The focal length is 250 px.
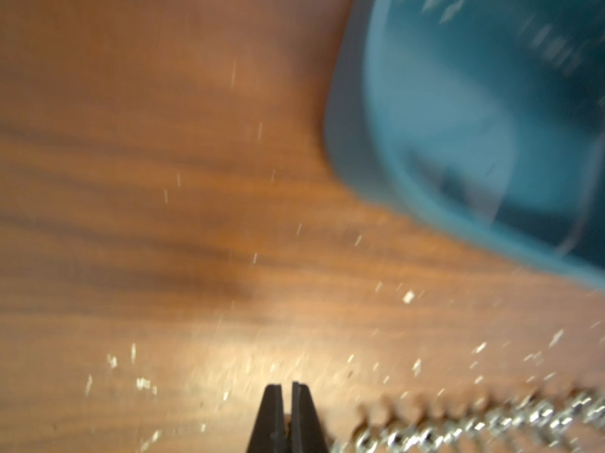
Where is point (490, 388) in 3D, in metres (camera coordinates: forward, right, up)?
(0.204, 0.148, -0.121)

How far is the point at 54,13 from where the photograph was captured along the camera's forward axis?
11.0 centimetres

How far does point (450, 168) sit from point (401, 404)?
15.4cm

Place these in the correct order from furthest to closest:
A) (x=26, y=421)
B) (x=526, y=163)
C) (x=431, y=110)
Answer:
1. (x=526, y=163)
2. (x=431, y=110)
3. (x=26, y=421)

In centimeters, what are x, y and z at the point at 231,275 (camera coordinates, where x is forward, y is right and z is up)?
(13.6, -4.0, -2.6)

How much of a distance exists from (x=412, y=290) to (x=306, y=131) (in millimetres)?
119

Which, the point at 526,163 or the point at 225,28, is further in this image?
the point at 526,163

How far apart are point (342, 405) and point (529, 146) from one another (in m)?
0.214

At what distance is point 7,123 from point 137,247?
71 millimetres

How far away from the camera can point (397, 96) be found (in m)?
0.163

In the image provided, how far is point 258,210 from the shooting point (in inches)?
5.54

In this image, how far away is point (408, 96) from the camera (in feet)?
0.541

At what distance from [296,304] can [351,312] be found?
0.037m

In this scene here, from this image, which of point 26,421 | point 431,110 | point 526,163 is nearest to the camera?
point 26,421

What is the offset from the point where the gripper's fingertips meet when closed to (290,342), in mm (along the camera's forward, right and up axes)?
(58, -1, -9)

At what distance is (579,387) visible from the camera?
0.241 m

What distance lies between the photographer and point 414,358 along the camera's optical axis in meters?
0.179

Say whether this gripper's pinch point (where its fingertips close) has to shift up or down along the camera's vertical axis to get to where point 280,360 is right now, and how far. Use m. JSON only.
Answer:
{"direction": "down", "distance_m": 0.019}

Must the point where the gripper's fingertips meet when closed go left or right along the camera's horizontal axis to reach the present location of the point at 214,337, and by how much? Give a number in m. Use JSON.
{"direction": "left", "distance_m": 0.042}

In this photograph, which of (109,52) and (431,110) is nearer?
(109,52)

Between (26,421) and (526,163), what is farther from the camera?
(526,163)

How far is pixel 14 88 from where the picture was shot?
105mm

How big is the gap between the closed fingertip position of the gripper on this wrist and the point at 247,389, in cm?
6.5

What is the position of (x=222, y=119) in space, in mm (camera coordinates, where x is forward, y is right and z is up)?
(134, -43, 52)

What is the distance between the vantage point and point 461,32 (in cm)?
17.5

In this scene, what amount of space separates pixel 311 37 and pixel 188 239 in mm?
123

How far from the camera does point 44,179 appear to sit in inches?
4.28
